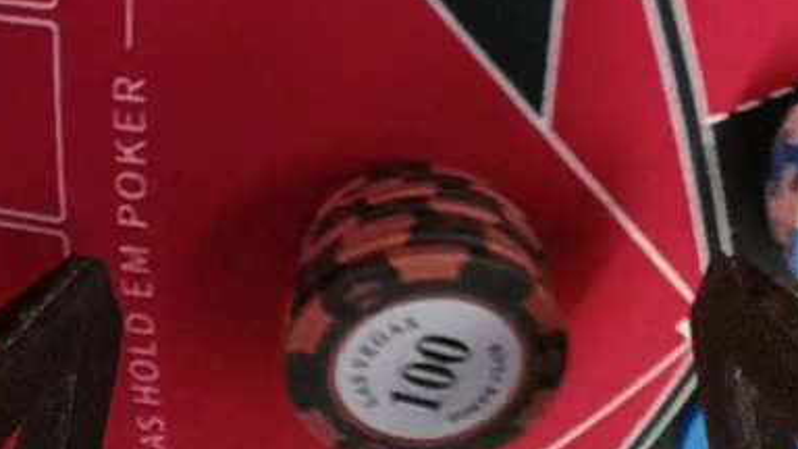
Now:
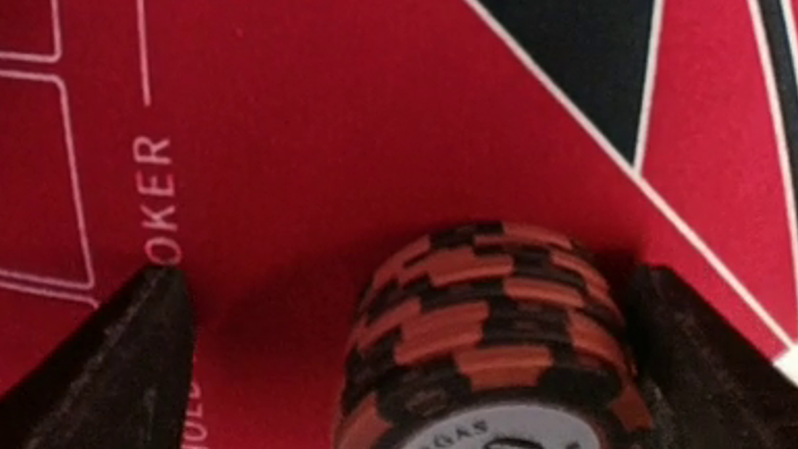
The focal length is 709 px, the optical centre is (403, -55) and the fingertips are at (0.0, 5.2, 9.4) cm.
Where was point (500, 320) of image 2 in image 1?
[425, 226]
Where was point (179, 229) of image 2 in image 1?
[147, 163]
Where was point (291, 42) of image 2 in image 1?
out of view
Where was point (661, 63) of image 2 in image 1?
[566, 31]
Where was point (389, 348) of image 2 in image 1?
[331, 253]
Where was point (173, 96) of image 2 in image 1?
[151, 41]
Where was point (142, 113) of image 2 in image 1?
[123, 55]
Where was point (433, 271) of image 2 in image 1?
[369, 195]
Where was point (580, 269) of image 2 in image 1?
[498, 198]
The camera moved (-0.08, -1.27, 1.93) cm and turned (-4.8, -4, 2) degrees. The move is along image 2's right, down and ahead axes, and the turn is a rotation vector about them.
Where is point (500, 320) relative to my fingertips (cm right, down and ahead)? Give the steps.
Same point in image 1: (425, 226)
Lens distortion: too large to triangulate
Depth ~ 7.5 cm
Right of the camera ~ 1.1 cm
Down from the camera ~ 4.4 cm
From the fingertips = (right, down, depth) - fingertips = (1.1, 4.4, 7.5) - (0.0, 5.2, 9.4) = (1.1, -0.8, -1.9) cm
Between the fingers? maybe
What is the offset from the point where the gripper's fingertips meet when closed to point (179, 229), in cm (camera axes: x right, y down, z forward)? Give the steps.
Same point in image 1: (147, 163)
Lens distortion: large, but it mostly cancels out here
Without the rotation = (147, 163) rotated by (4.8, 4, -2) degrees = (213, 103)
Disparity in y = 103 - 229 = -126 px
Pixels from centre = 103 - (-55) = 158 px
Depth = (focal length * move down - pixels from centre * move ahead) / disparity = (709 * (-1.27) - 158 * 1.93) / (-126) = (-900.43 - 304.94) / (-126) = -1205.37 / (-126) = 9.6 cm
Right of the camera ~ -3.3 cm
Down from the camera ~ 4.2 cm
From the fingertips = (right, down, depth) - fingertips = (-3.3, 4.2, 9.6) - (0.0, 5.2, 9.4) = (-3.3, -1.0, 0.2) cm
Between the fingers? maybe
